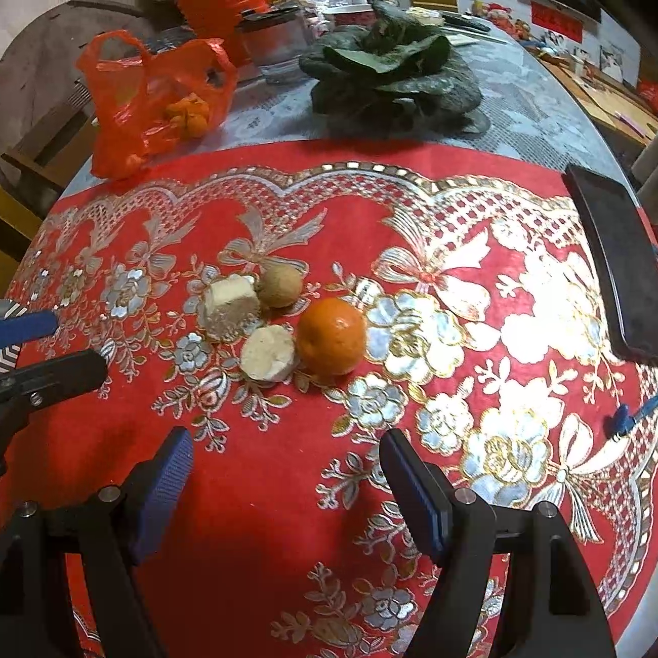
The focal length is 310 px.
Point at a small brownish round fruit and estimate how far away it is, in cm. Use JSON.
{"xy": [280, 282], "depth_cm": 16.0}
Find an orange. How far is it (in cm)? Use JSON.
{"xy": [331, 330], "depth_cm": 13.1}
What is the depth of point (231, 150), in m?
0.26
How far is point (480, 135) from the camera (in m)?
0.18
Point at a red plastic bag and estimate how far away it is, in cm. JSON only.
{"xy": [134, 113], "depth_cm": 20.3}
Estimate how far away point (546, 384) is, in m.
0.12
